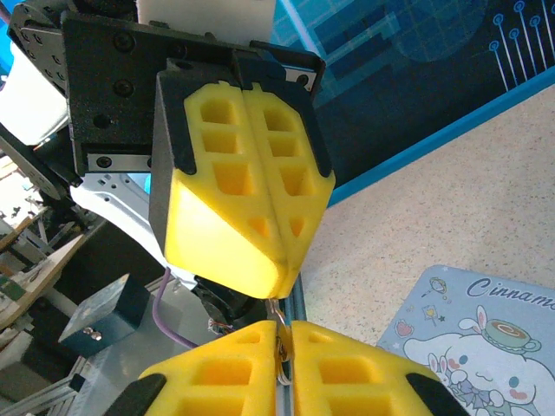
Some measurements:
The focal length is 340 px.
- Range to point (394, 171)? Answer in a sentence.
- The range from the camera to point (394, 171) is 68.7 centimeters.
- Range to point (393, 180)? Answer in a sentence.
- The range from the camera to point (393, 180) is 64.5 centimeters.
- Range to point (150, 165)? Answer in a sentence.
- The range from the camera to point (150, 165) is 15.2 centimeters.
- Range to point (344, 78)? Answer in a sentence.
- The range from the camera to point (344, 78) is 66.0 centimeters.
- Range to point (84, 63)? Answer in a sentence.
- The range from the camera to point (84, 63) is 10.7 centimeters.
